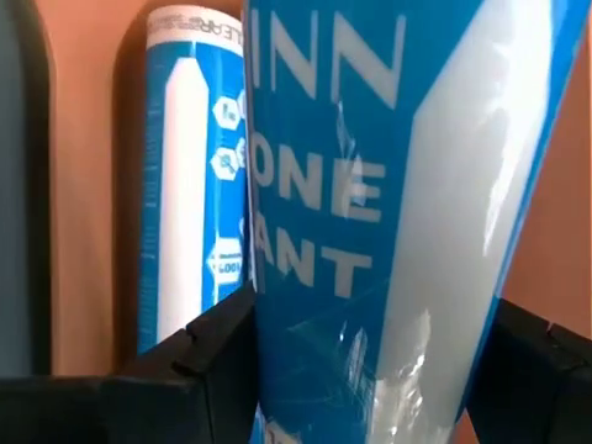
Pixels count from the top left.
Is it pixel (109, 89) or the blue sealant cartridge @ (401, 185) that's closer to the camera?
The blue sealant cartridge @ (401, 185).
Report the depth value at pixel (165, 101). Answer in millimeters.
About 174 mm.
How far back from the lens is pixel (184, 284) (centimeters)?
About 17.3 cm.
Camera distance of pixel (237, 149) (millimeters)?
About 181 mm.
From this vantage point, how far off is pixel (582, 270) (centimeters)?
About 14.8 cm.
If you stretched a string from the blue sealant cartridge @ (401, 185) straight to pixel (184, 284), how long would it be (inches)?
About 5.3 in.
